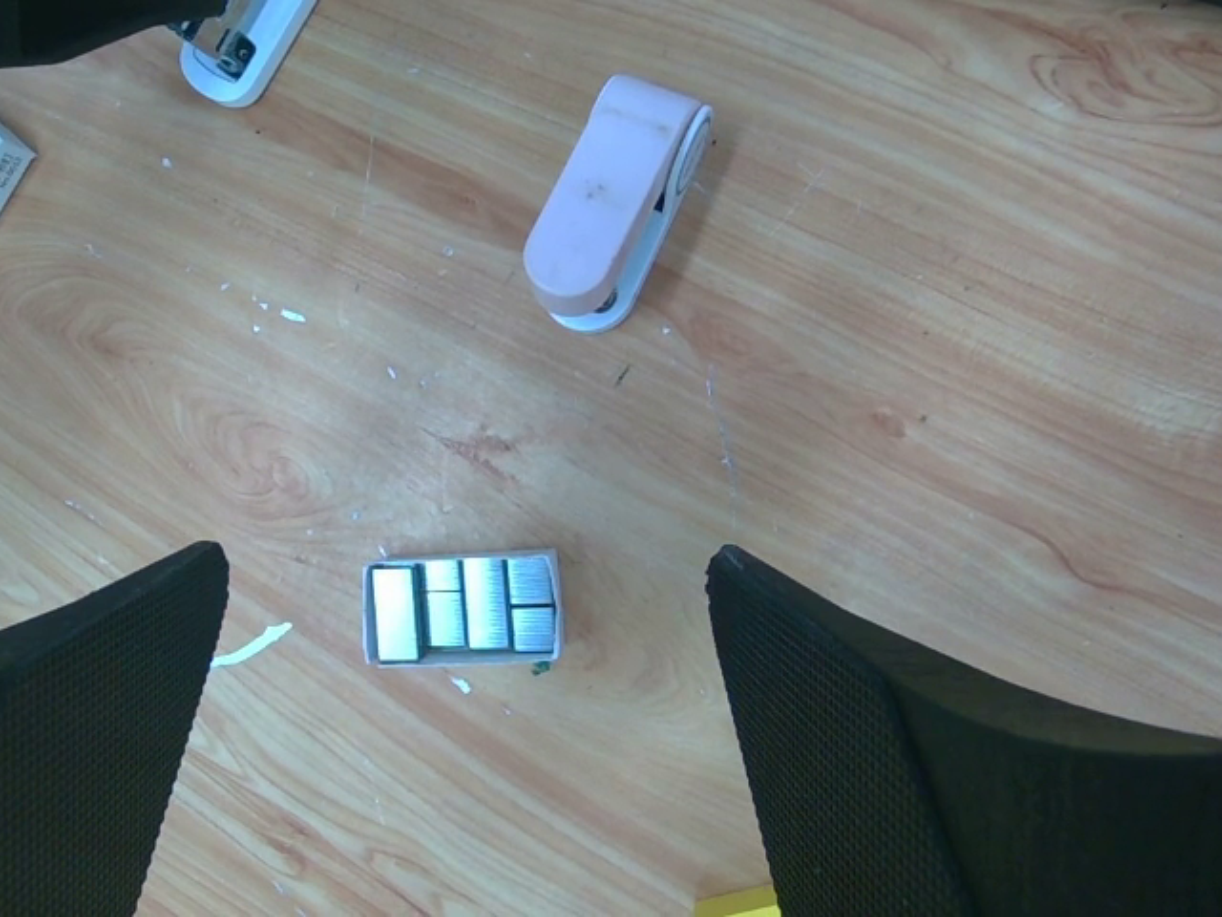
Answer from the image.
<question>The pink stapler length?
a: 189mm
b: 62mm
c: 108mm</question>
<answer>b</answer>
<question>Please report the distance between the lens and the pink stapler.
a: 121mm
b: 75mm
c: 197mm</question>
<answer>c</answer>
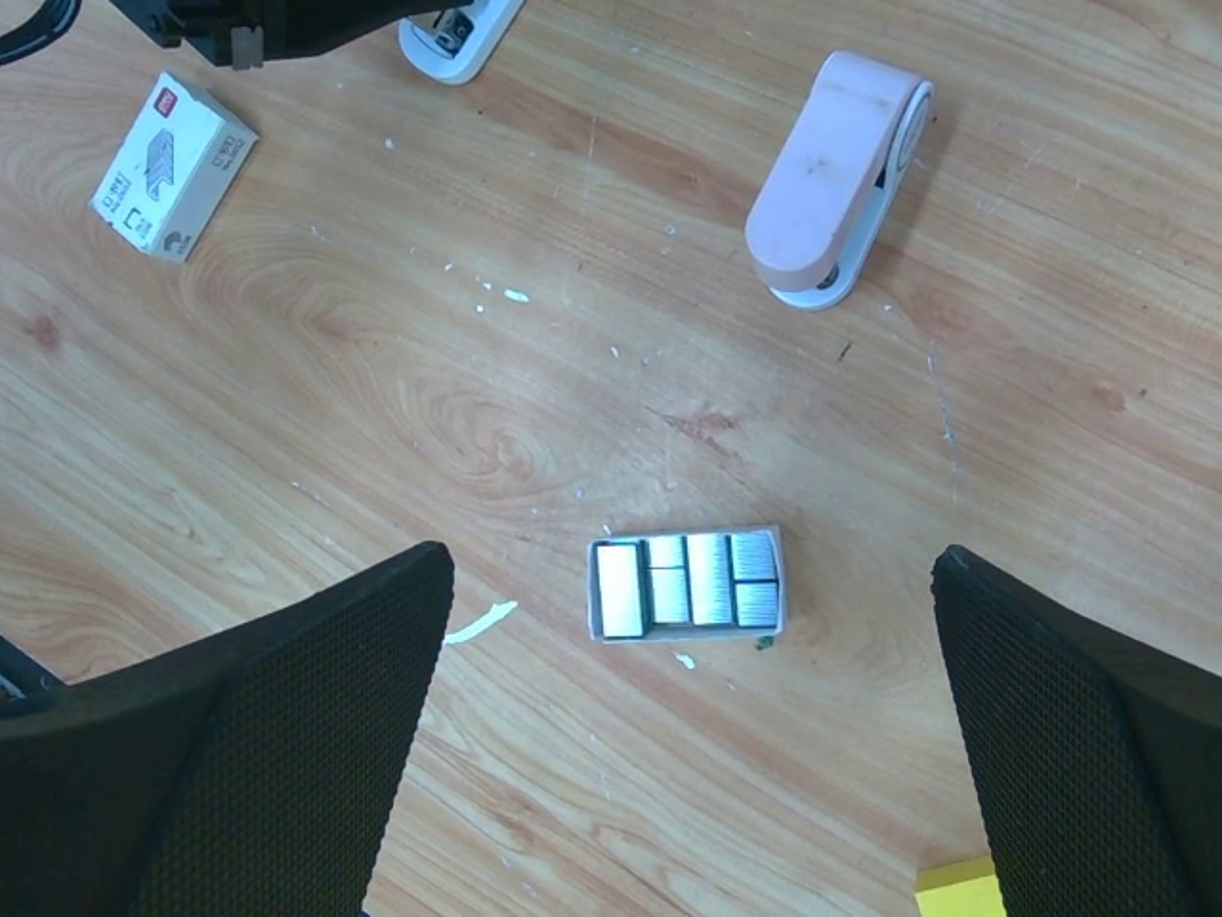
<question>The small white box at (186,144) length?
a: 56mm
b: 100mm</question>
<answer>a</answer>
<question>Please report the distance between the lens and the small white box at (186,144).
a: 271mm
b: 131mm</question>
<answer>a</answer>
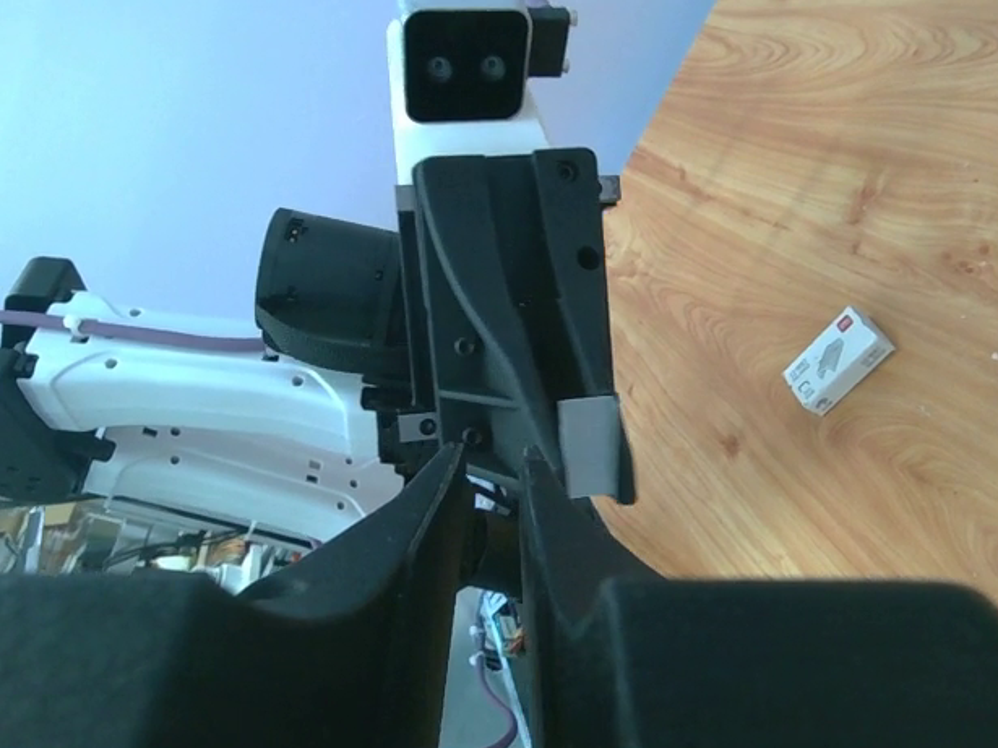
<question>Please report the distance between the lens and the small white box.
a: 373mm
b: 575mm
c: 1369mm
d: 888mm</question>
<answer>a</answer>
